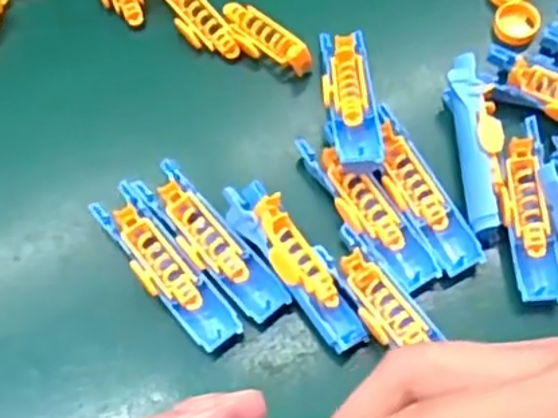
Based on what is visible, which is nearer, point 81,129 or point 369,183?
point 369,183

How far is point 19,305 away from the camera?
0.993 feet

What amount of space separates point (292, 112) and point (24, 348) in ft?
0.491

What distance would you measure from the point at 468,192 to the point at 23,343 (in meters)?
0.184

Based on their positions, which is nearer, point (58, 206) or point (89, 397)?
point (89, 397)

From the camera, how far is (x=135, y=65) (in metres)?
0.350

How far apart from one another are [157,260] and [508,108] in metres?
0.157

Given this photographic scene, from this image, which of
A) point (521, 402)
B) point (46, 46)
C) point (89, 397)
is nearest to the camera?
point (521, 402)

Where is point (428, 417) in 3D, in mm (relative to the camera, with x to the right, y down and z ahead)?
(38, 53, 188)

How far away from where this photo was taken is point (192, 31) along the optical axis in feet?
1.126

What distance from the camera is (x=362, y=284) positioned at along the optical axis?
0.933 feet

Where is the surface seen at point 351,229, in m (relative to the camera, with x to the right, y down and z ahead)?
(0.028, 0.008, 0.296)

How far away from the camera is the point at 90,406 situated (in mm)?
286

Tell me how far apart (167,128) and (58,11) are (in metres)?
0.078

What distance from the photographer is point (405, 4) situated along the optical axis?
38.4 cm

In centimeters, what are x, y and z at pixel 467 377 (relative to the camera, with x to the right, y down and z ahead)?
(5.1, 4.5, 20.1)

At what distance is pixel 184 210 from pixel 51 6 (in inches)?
5.14

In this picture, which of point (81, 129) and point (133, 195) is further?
point (81, 129)

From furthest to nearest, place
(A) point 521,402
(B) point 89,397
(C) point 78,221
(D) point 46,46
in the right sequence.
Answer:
1. (D) point 46,46
2. (C) point 78,221
3. (B) point 89,397
4. (A) point 521,402

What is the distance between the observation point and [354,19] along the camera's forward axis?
380 mm

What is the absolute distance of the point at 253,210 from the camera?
0.292 metres

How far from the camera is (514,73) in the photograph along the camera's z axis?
1.050 ft

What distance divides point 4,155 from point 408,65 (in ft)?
0.631
